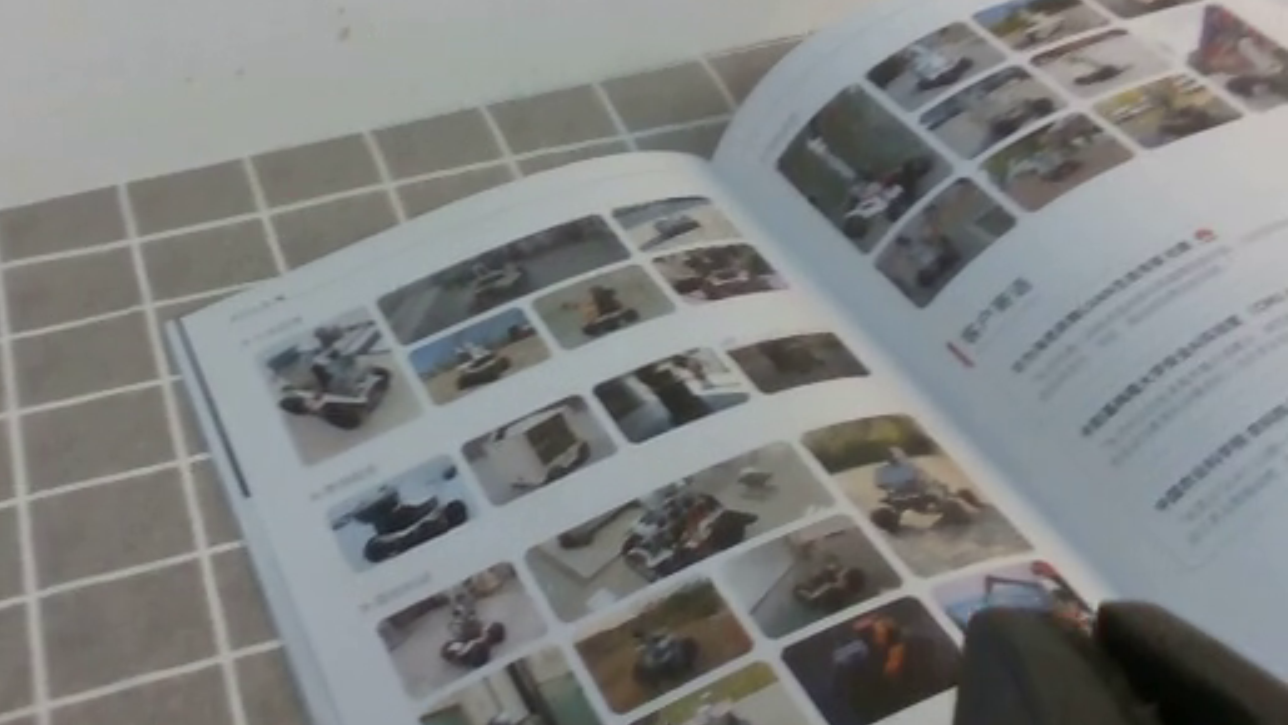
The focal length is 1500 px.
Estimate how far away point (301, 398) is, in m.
0.505
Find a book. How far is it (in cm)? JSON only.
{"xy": [641, 466], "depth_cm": 45.6}
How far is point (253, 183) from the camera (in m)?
0.610
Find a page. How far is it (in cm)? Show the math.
Pixel: (628, 568)
Opposite edges: (307, 695), (952, 455)
Size in pixels = sqrt((952 - 307)**2 + (695 - 455)**2) = 688 px
Physical size ~ 20.6 cm
Depth = focal length * physical size / size in pixels = 1500 * 20.6 / 688 = 44.9 cm
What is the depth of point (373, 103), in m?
0.622
